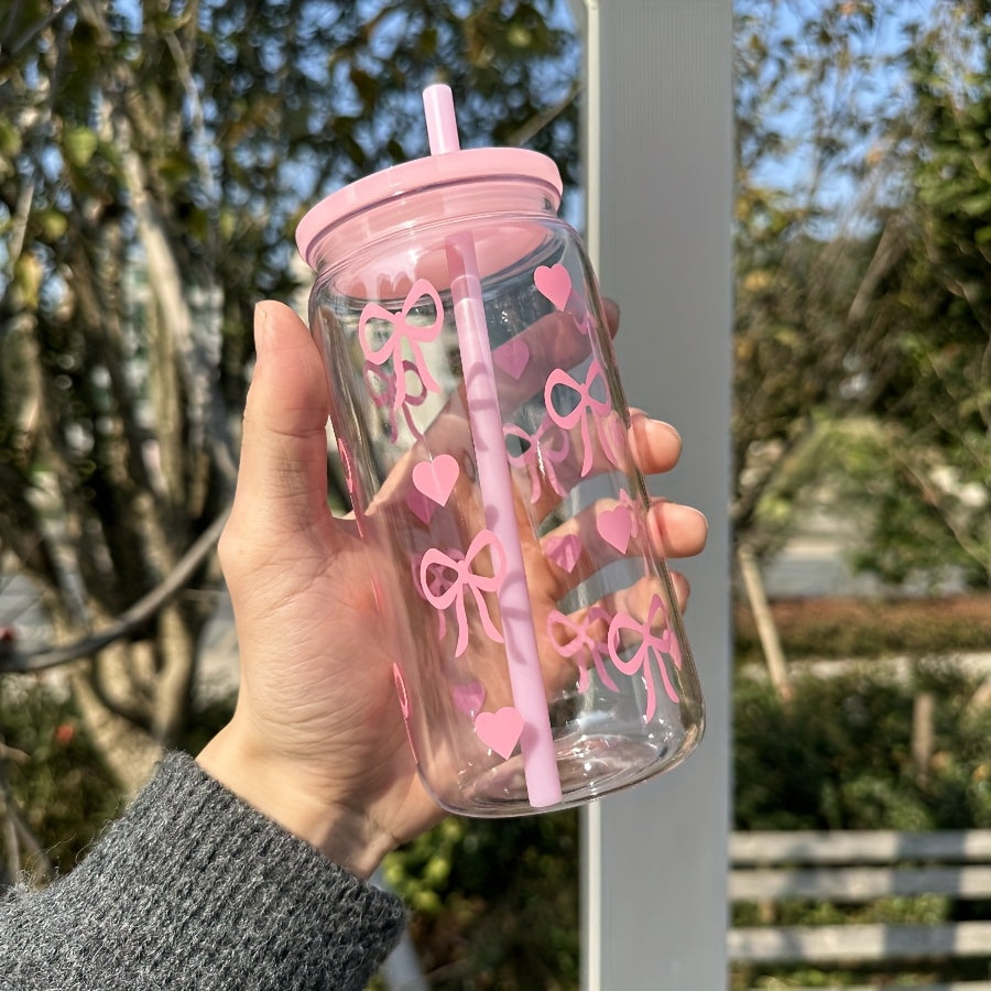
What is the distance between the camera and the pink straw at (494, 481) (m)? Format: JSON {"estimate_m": 0.342}
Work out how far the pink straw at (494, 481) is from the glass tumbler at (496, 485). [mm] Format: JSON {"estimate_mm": 1}
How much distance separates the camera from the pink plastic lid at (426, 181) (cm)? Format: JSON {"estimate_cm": 32.3}
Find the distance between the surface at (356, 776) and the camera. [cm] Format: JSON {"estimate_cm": 40.9}
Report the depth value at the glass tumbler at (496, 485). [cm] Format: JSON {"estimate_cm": 34.3}
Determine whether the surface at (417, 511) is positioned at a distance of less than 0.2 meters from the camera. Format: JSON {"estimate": false}
